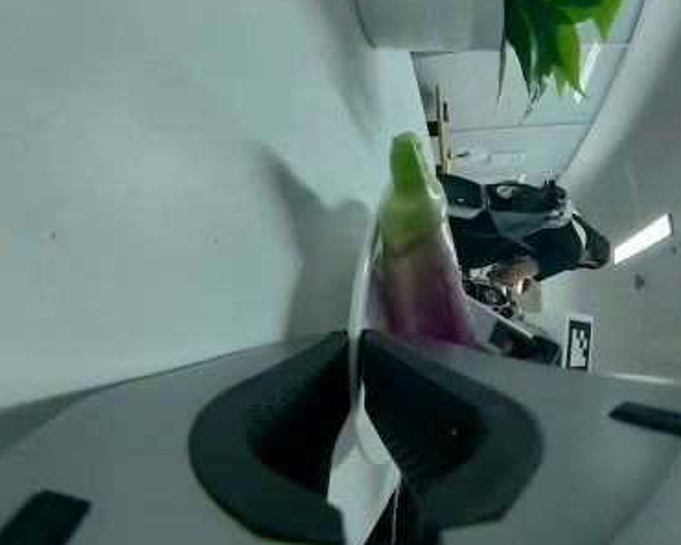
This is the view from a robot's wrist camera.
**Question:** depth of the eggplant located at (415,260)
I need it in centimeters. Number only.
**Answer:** 12.4

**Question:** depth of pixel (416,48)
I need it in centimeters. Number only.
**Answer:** 16.2

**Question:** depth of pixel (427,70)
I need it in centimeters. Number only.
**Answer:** 183.5

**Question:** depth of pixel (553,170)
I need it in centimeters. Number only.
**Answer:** 297.6

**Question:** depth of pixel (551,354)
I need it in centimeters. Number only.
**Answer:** 20.3

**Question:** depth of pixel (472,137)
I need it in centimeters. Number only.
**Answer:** 260.8

